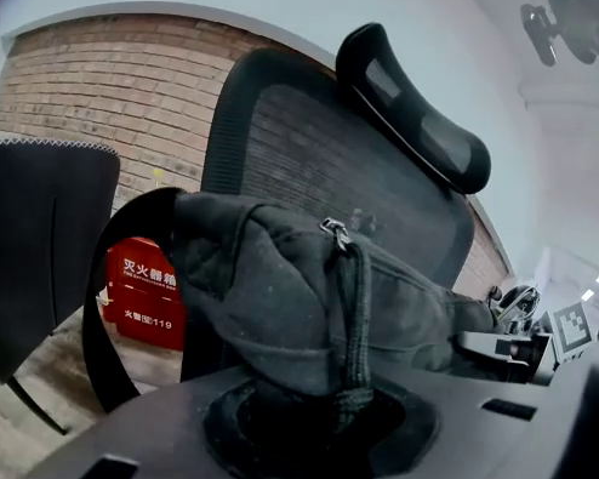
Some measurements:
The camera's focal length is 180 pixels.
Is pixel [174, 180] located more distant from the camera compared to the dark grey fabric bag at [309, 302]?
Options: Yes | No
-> Yes
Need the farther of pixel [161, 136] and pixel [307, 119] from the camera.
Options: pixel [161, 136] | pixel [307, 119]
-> pixel [161, 136]
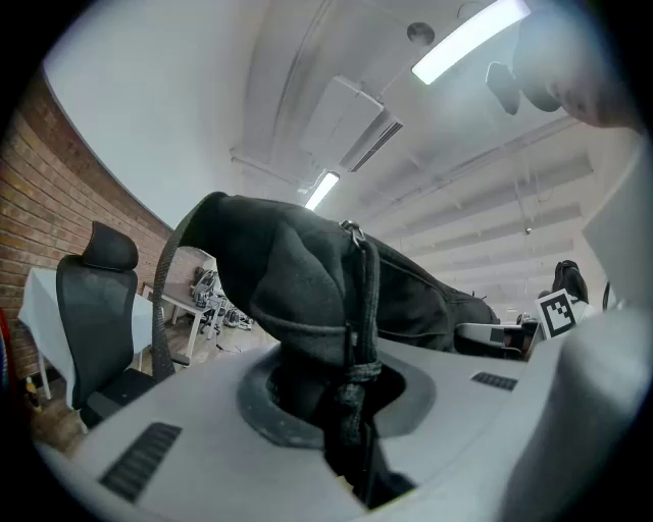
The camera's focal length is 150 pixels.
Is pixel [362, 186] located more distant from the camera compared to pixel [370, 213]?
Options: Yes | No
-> No
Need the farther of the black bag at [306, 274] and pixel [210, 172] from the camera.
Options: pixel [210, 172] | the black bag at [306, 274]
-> pixel [210, 172]
